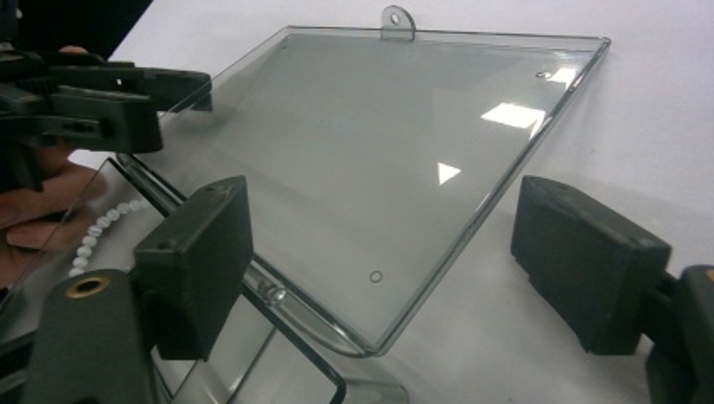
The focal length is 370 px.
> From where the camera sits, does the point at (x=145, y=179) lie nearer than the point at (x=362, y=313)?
no
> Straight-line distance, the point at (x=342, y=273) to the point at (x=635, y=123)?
10.5 cm
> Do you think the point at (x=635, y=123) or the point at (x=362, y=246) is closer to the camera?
the point at (x=635, y=123)
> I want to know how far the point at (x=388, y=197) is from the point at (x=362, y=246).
2.1 cm
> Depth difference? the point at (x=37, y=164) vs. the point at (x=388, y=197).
3.2 cm
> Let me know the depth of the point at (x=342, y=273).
13.6 cm
